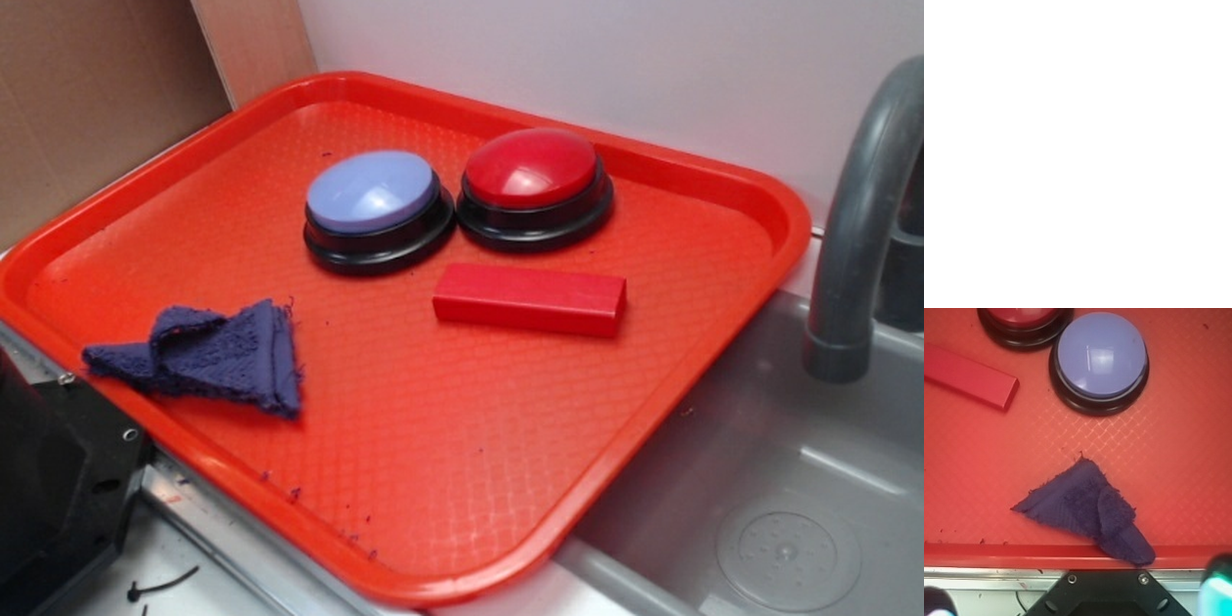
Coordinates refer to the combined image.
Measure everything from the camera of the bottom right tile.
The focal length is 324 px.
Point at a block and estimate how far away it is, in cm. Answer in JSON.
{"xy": [966, 378], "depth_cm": 26.6}
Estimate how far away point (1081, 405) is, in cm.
27.4
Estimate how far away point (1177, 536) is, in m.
0.28
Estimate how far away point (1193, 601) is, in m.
0.28
